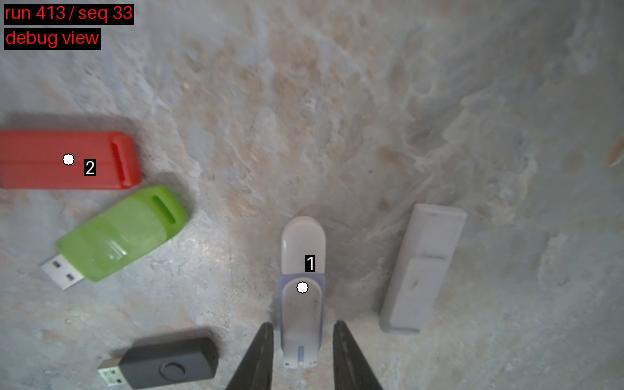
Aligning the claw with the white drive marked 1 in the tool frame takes 1 millimetre to the left and 25 millimetres up.
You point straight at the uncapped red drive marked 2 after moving 73 millimetres to the left and 70 millimetres up.
